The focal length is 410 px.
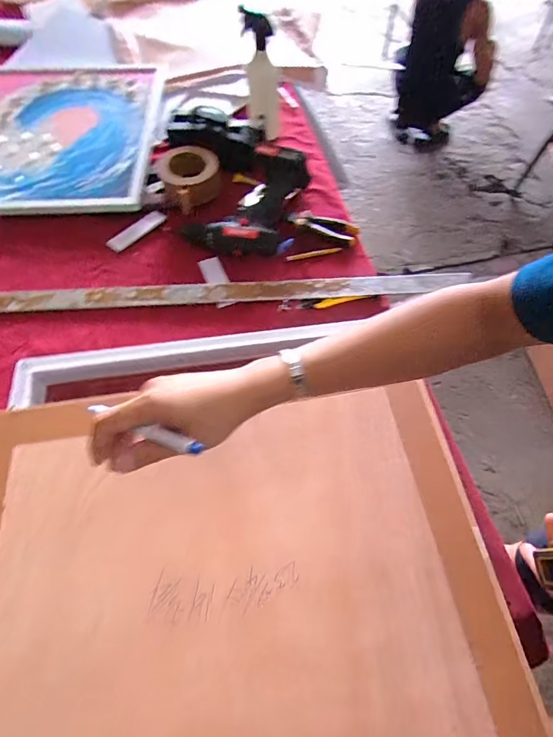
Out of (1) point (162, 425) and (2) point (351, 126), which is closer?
(1) point (162, 425)

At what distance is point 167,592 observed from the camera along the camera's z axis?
0.469 m

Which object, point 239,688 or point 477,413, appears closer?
point 239,688

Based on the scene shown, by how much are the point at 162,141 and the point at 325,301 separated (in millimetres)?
538

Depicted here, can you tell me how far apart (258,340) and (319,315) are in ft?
0.439

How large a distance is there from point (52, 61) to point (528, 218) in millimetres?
1971

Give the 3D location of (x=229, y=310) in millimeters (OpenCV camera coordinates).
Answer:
(-76, -99, 693)

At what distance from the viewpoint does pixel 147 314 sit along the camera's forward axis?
2.284 feet

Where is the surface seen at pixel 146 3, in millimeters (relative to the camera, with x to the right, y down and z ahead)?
(-406, -1158, 1282)

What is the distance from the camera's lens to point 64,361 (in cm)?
61.2

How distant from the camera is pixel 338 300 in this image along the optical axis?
695 mm

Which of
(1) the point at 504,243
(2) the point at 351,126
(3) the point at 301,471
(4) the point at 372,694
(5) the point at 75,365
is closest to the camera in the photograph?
(4) the point at 372,694

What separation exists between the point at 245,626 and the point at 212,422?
0.241 metres

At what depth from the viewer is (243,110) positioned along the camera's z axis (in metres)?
0.987

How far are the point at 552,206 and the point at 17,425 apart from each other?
7.689ft

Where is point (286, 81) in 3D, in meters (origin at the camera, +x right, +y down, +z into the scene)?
(0.027, -0.708, 0.978)

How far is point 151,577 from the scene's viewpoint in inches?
18.66

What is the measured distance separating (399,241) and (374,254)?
154 millimetres

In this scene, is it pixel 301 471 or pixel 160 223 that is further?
pixel 160 223

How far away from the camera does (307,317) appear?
0.695m

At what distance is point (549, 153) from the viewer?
6.361ft

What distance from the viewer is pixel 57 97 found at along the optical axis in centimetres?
94.0

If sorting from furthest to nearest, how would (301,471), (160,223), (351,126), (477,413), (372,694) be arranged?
(351,126), (477,413), (160,223), (301,471), (372,694)
